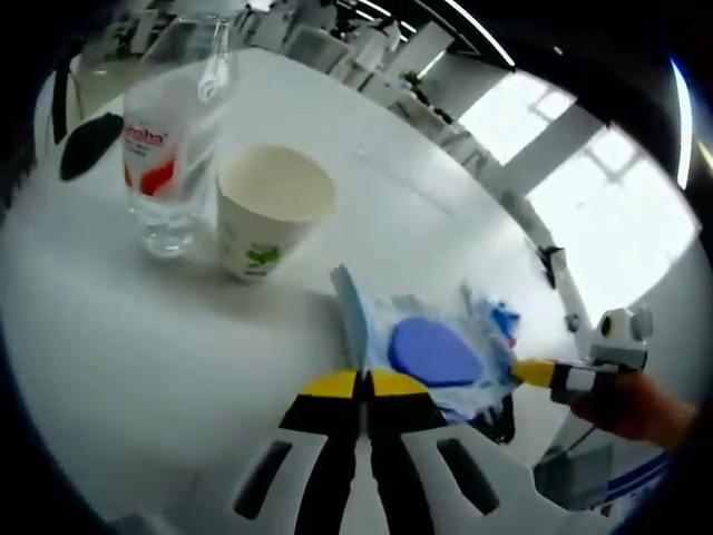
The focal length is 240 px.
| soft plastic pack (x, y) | 428,352 |
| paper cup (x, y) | 271,223 |
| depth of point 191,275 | 136 millimetres |
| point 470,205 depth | 681 millimetres |
